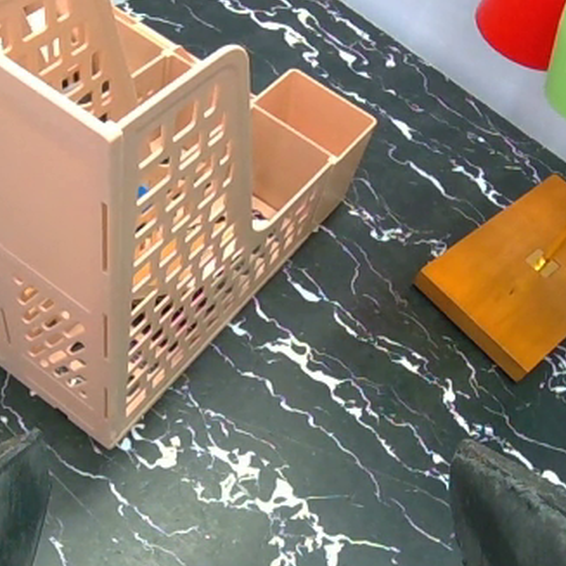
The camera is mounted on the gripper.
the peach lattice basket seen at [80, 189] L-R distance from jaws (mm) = left by 64
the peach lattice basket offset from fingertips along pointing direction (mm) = 133
